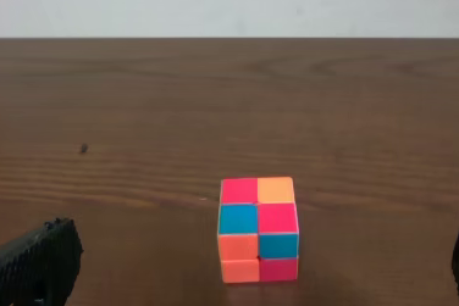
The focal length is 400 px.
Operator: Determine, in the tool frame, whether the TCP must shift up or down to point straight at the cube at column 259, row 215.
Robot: down
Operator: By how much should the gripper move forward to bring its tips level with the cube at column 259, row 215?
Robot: about 12.2 cm
